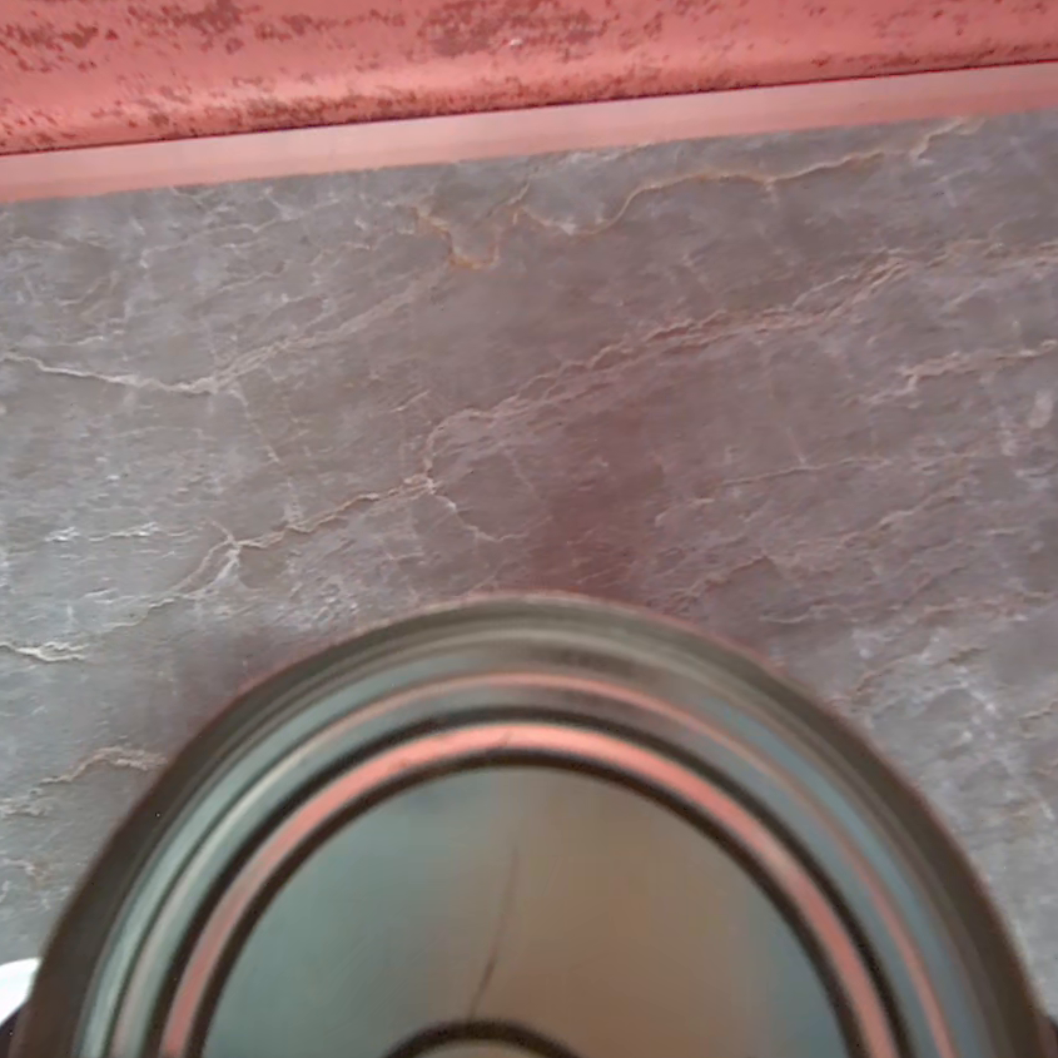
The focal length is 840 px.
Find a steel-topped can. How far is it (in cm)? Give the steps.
Pixel: (532, 967)
Endpoints: (54, 937), (1007, 937)
Span in pixels = 1007 - 54 = 953 px
Real span ~ 8.0 cm
Depth = focal length * real span / span in pixels = 840 * 8.0 / 953 = 7.1 cm
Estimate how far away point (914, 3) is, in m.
0.245
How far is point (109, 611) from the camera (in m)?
0.217
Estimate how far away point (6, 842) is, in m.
0.203
